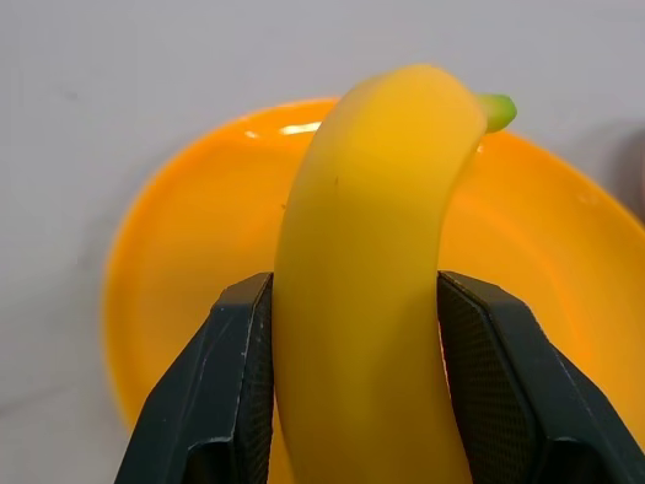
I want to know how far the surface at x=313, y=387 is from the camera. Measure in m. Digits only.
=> 0.08
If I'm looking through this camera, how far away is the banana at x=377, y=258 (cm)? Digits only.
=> 9
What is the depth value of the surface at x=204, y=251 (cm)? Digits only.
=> 18
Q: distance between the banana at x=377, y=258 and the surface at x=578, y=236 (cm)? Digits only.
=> 17
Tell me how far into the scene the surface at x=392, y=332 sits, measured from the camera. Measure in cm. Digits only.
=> 8
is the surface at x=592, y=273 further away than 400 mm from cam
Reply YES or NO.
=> NO
